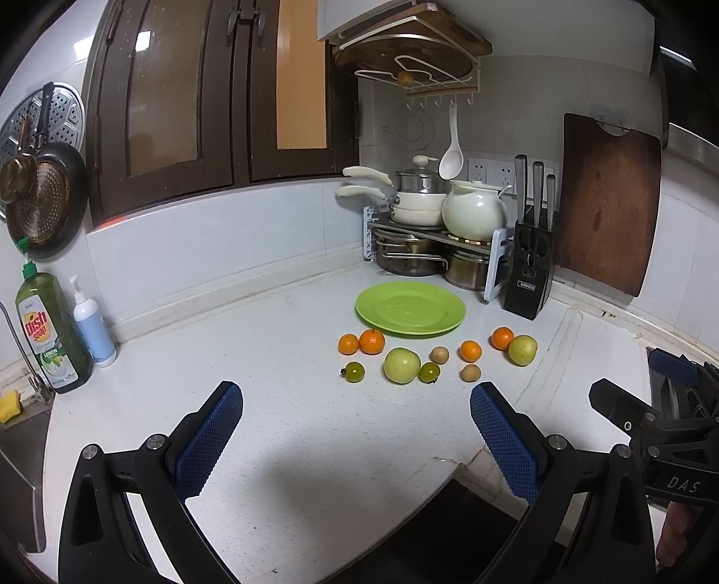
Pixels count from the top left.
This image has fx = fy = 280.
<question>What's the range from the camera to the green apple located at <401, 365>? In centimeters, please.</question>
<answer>It's about 35.4 centimeters away.</answer>
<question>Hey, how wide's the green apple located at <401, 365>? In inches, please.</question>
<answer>About 1.9 inches across.</answer>
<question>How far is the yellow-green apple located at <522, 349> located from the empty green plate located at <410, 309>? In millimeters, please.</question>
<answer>My estimate is 242 millimeters.</answer>
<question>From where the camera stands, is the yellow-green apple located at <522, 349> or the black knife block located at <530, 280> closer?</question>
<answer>The closer one is the yellow-green apple.</answer>
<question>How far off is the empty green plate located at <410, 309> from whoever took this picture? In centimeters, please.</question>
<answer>Roughly 55.1 centimeters from the viewpoint.</answer>
